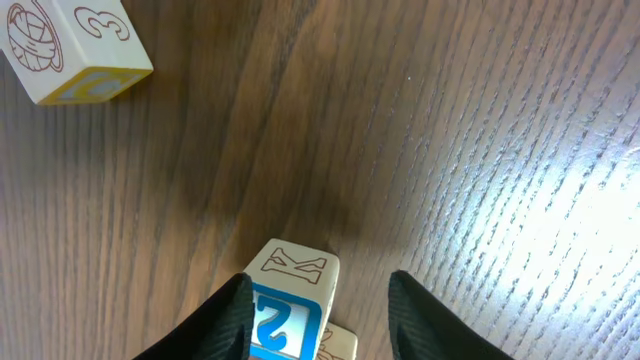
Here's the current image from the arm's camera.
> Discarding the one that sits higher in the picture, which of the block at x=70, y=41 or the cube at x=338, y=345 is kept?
the cube
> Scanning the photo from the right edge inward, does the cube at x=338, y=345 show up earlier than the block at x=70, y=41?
yes
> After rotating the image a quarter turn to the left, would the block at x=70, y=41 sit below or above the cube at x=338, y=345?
below
